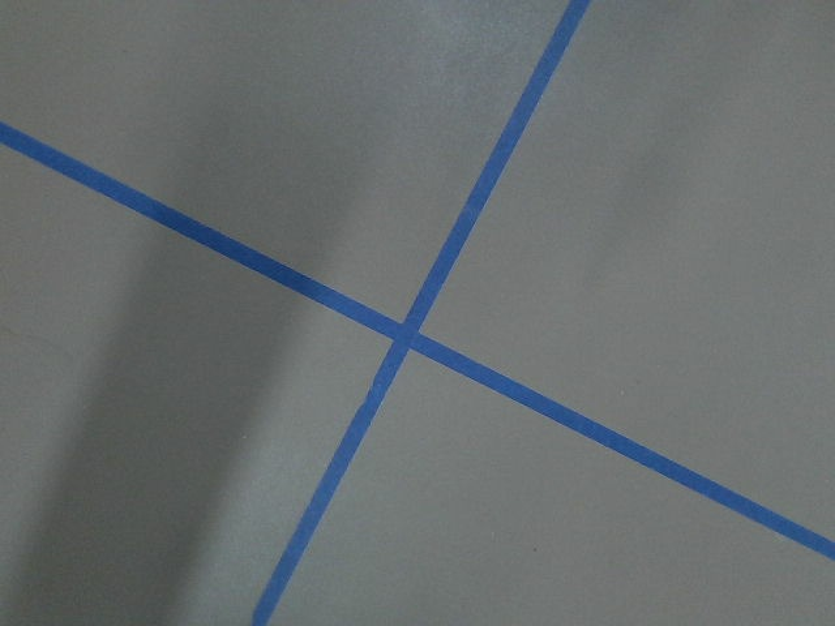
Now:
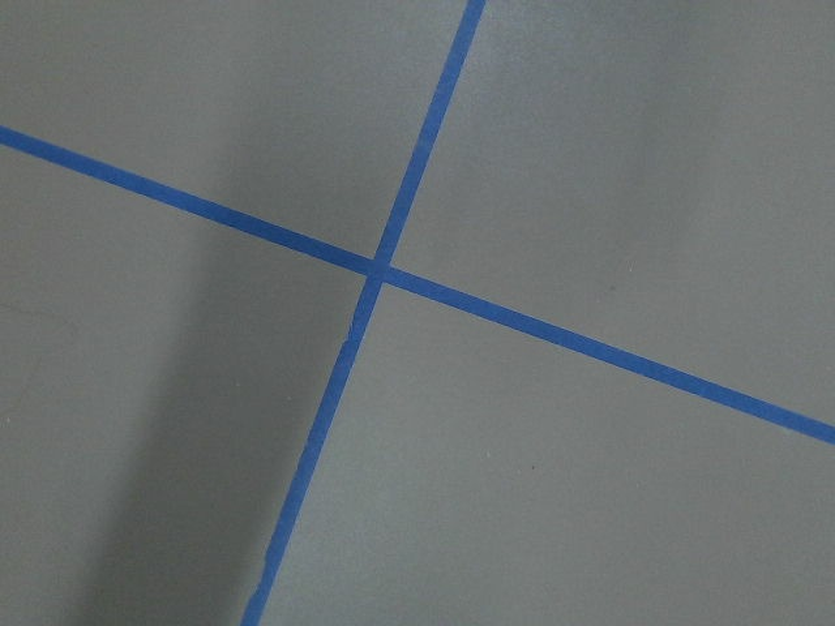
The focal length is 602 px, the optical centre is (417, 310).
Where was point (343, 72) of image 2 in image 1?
[396, 122]
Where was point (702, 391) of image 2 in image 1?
[707, 491]
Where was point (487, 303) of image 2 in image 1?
[512, 382]
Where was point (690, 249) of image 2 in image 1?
[718, 352]
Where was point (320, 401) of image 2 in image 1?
[328, 463]
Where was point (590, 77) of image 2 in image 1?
[648, 165]
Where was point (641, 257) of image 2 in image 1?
[670, 354]
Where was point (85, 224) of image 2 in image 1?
[93, 248]
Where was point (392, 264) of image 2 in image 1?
[421, 331]
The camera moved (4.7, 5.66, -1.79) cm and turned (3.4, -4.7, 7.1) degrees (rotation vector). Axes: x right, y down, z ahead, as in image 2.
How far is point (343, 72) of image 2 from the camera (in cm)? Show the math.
Same point in image 1: (396, 122)
Lens distortion: small
Corrected for the turn = (396, 122) rotated by (-3.4, 4.7, -7.1) degrees = (425, 162)
Parallax in y = 162 - 72 = 90 px
Pixels from centre = 162 - 310 = -148 px
Depth = (focal length × move down - pixels from centre × move ahead) / parallax = (602 × 5.66 - (-148) × (-1.79)) / 90 = (3407.32 - 264.92) / 90 = 3142.4 / 90 = 34.9 cm
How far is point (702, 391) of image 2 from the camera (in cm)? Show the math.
Same point in image 1: (707, 491)
Lens distortion: small
Corrected for the turn = (707, 491) rotated by (-3.4, 4.7, -7.1) degrees = (801, 497)
Parallax in y = 497 - 391 = 106 px
Pixels from centre = 497 - 310 = 187 px
Depth = (focal length × move down - pixels from centre × move ahead) / parallax = (602 × 5.66 - 187 × (-1.79)) / 106 = (3407.32 - (-334.73)) / 106 = 3742.05 / 106 = 35.3 cm
